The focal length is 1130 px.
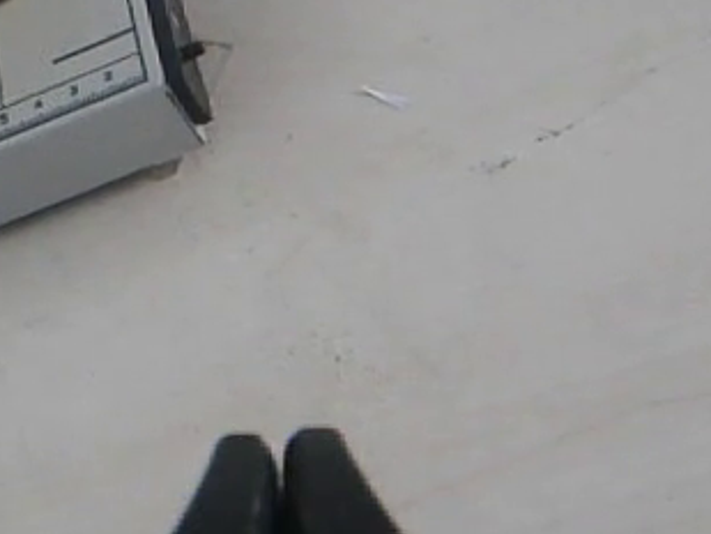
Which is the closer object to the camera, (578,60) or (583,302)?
(583,302)

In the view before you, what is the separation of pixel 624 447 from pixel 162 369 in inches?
4.52

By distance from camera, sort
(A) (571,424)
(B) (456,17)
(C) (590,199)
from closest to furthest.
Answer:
1. (A) (571,424)
2. (C) (590,199)
3. (B) (456,17)

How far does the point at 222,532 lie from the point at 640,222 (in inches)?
7.95

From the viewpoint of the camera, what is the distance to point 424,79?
0.309m

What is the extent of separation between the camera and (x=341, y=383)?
0.913ft

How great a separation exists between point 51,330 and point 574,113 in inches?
5.90

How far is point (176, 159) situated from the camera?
1.044 feet

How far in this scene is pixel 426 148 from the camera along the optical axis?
30.0cm

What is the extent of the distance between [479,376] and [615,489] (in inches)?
1.53

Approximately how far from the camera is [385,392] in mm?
275

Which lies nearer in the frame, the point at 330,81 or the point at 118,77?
the point at 118,77

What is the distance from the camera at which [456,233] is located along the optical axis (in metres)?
0.288

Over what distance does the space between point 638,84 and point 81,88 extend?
143mm

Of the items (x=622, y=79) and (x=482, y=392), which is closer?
(x=482, y=392)

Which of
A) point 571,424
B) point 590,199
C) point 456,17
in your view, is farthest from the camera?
point 456,17

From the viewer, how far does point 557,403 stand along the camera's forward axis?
26.4 centimetres

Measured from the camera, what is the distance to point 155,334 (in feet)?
0.973

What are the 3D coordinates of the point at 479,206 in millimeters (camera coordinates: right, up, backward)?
(31, 16, -289)

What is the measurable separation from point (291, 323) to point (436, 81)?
7.8 cm

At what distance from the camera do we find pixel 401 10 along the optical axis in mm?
321

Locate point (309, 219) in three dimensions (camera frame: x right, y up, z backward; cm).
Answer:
(-1.2, 1.3, -30.0)

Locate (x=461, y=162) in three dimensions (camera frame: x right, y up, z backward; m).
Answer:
(0.027, 0.027, -0.296)
